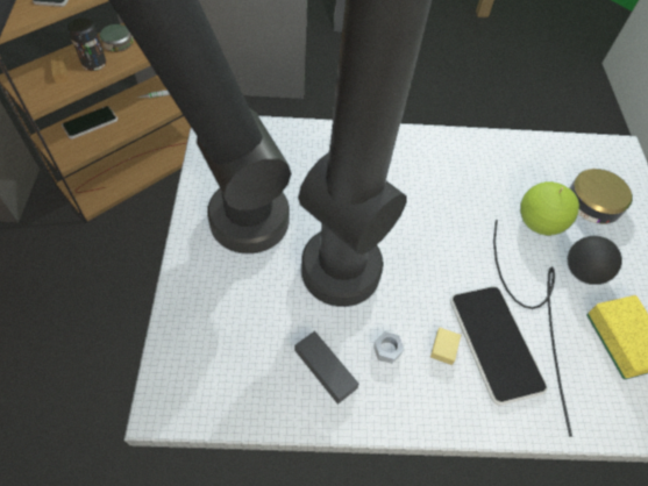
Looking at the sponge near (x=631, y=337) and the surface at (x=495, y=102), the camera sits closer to the sponge near (x=631, y=337).
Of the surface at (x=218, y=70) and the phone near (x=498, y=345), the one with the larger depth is the phone near (x=498, y=345).
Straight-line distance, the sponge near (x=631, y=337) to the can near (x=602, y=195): 22.2 centimetres.
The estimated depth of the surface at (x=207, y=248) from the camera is 74.3 centimetres.
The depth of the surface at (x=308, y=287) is 70.1 centimetres.
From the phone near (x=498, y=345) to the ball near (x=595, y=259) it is 16.9 centimetres.
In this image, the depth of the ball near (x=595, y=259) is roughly 69.7 centimetres.
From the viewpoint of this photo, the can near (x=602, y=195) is 78.7 centimetres away.
